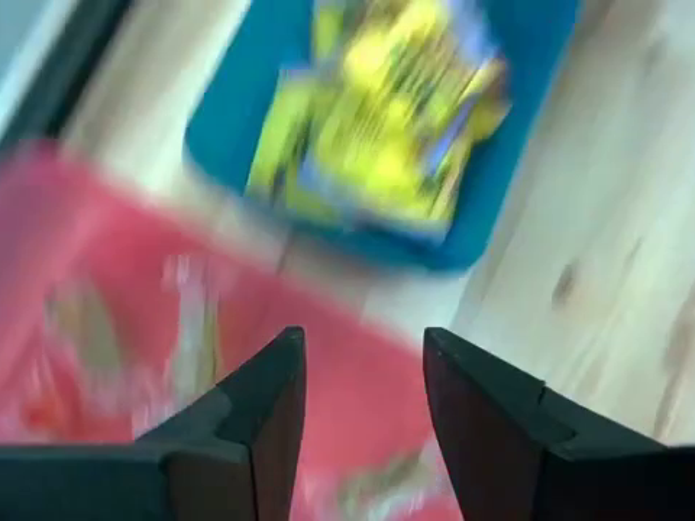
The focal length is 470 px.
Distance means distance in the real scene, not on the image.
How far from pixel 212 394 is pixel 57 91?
23.1cm

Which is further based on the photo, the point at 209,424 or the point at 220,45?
the point at 220,45

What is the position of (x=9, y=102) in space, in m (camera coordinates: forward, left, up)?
(0.230, 0.173, 0.081)

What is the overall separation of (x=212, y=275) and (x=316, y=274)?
0.175 feet

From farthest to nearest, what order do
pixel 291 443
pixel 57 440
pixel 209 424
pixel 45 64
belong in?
pixel 45 64 > pixel 57 440 > pixel 291 443 > pixel 209 424

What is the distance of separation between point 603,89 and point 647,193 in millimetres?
63

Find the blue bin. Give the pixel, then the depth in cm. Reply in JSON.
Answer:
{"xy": [391, 130], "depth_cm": 22.0}

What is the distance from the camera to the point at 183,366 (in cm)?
21.5

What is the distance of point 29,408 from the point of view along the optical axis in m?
0.216

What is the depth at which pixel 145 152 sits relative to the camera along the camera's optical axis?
0.246 m

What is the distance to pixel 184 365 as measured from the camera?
0.215 meters

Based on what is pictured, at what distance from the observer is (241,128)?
226mm

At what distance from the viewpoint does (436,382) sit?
0.097 metres

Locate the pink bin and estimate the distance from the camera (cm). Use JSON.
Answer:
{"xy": [31, 348], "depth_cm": 22.0}

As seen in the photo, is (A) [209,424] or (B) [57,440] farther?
(B) [57,440]

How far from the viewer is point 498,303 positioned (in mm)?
248

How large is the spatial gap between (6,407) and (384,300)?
0.195 m

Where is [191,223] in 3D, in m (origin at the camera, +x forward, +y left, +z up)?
(0.242, 0.082, 0.019)

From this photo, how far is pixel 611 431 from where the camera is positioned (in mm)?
62
